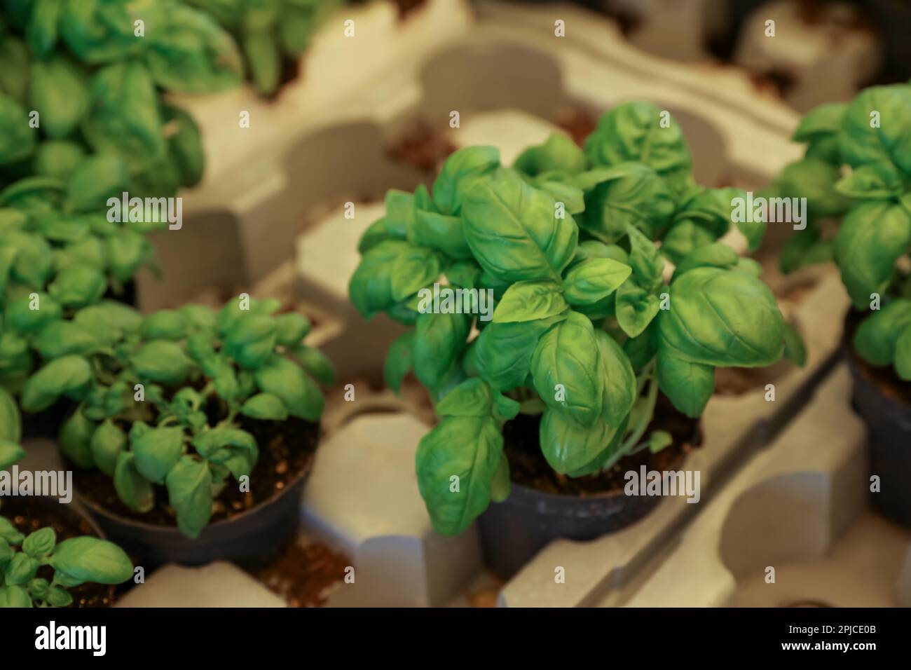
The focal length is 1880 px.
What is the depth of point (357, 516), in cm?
95.9
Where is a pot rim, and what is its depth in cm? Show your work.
Location: (564, 497)
Opposite edges: (497, 503), (692, 455)
Apparent span = √((692 − 497)² + (503 − 455)²) = 201 px
Real span ≈ 9.8 cm
Depth = focal length × real span ÷ apparent span = 1880 × 9.8 ÷ 201 = 91.7 cm
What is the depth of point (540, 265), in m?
0.836
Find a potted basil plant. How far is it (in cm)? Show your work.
Location: (561, 329)
Opposite edges: (488, 563), (638, 103)
Apparent span = √((638 − 488)² + (563 − 103)²) = 484 px
Real span ≈ 22.2 cm
Depth = focal length × real span ÷ apparent span = 1880 × 22.2 ÷ 484 = 86.2 cm
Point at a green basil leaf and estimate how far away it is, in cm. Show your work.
Location: (722, 320)
Opposite edges: (662, 310), (783, 332)
Apparent span = √((783 − 662)² + (332 − 310)²) = 123 px
Real span ≈ 5.5 cm
Depth = focal length × real span ÷ apparent span = 1880 × 5.5 ÷ 123 = 84.1 cm
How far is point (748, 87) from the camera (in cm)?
120.2
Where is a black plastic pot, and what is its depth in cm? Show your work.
Location: (215, 538)
Opposite edges: (108, 538), (299, 525)
Apparent span = √((299 − 108)² + (538 − 525)²) = 191 px
Real span ≈ 9.5 cm
Depth = focal length × real span ÷ apparent span = 1880 × 9.5 ÷ 191 = 93.5 cm
